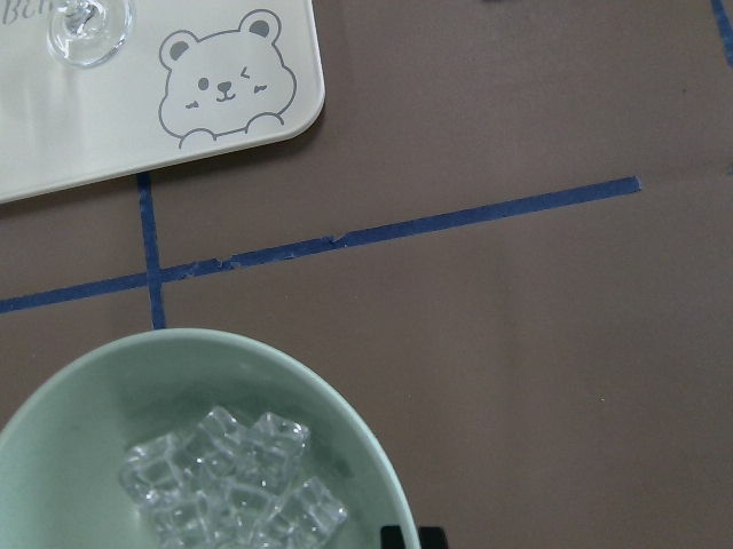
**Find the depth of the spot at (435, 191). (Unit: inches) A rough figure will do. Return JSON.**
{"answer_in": 14}

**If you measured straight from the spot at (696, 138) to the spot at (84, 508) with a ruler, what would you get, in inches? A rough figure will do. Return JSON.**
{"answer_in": 15}

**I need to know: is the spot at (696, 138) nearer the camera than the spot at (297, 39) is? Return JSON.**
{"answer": true}

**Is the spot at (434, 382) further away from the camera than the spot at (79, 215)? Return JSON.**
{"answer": false}

